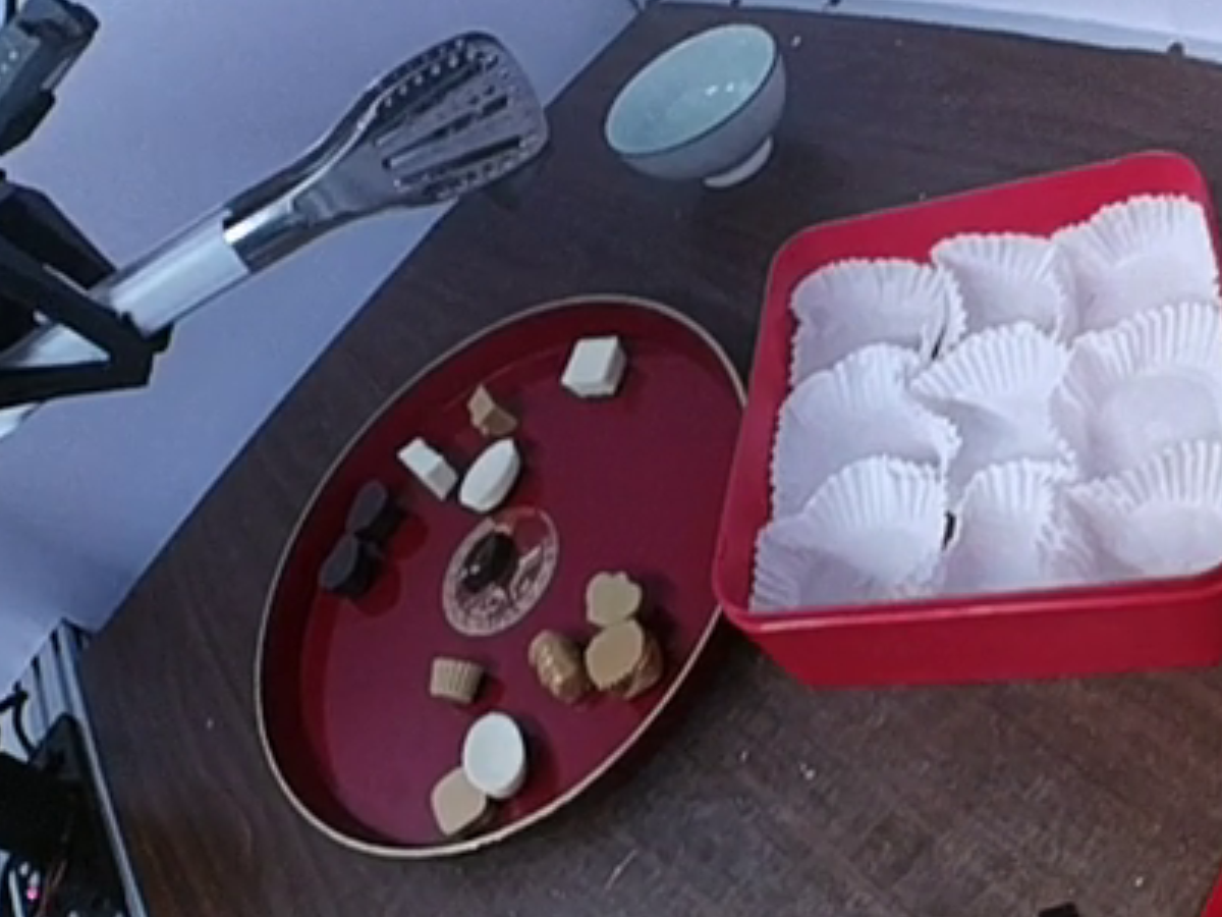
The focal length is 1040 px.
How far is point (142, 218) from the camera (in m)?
0.67
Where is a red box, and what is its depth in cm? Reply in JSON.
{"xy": [1150, 622], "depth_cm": 28.2}
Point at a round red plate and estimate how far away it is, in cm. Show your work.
Pixel: (627, 469)
Edges: (318, 827), (694, 326)
Size in pixels = √((694 − 318)² + (827 − 326)²) = 626 px
Real size ≈ 29.9 cm
Distance from the camera = focal length × real size / size in pixels = 1040 × 29.9 / 626 = 49.7 cm
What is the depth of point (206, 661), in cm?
60.3
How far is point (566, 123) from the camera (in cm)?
74.3
